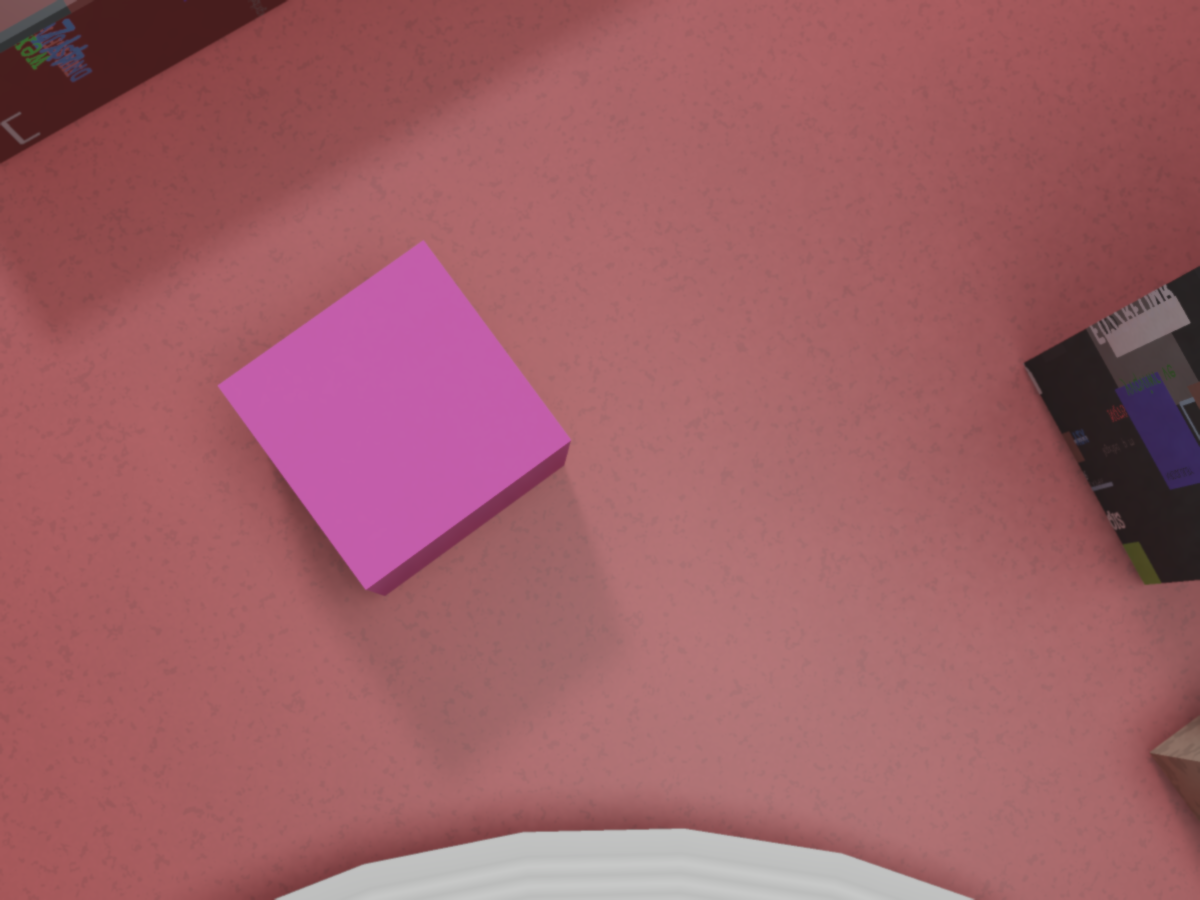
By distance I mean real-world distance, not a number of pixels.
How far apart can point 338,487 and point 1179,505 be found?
11.4 cm

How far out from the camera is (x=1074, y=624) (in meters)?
0.266

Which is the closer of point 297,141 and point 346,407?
point 346,407

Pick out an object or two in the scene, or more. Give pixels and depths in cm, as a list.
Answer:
- cube (398,420): 23.1 cm

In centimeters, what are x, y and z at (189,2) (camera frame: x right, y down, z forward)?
(-5.9, -6.4, 25.1)

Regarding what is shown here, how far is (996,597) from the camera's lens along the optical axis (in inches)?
10.45

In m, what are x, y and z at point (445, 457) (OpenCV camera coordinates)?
(-0.020, 0.001, 0.230)

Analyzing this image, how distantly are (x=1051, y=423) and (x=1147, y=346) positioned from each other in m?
0.047

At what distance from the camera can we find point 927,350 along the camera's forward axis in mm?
269

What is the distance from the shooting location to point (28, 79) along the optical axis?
24.4cm

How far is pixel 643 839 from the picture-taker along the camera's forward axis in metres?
0.241

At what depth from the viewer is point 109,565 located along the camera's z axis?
26.0cm

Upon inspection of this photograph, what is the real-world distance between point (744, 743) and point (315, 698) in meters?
0.064

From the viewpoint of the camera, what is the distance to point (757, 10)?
0.898ft

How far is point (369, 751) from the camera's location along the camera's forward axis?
25.9 cm

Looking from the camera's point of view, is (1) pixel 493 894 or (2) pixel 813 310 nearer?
(1) pixel 493 894

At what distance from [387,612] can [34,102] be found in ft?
0.296
